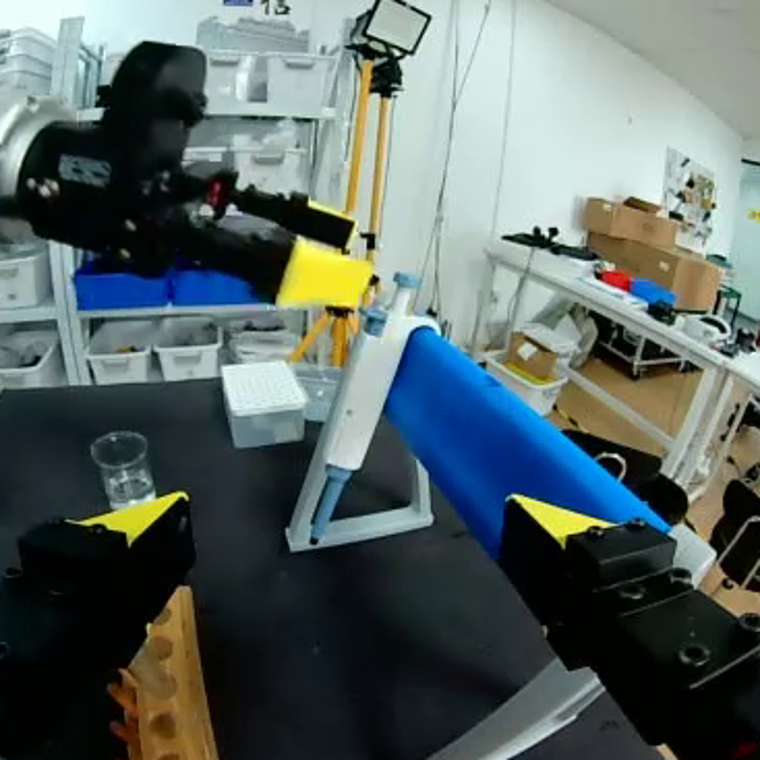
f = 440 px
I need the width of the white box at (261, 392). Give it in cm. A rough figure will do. 11 cm
